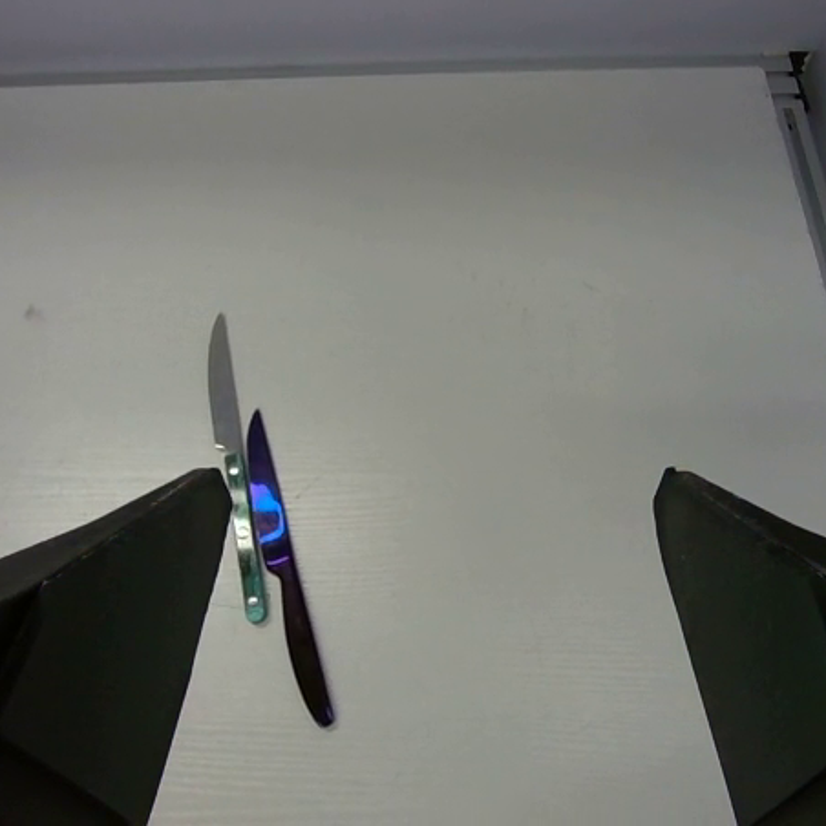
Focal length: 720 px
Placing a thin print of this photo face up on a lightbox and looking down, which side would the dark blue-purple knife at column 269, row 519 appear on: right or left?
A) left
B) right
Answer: A)
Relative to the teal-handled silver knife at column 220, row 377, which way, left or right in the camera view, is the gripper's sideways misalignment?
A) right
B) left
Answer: A)
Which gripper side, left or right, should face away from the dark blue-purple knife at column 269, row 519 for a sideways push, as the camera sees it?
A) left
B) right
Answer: B)
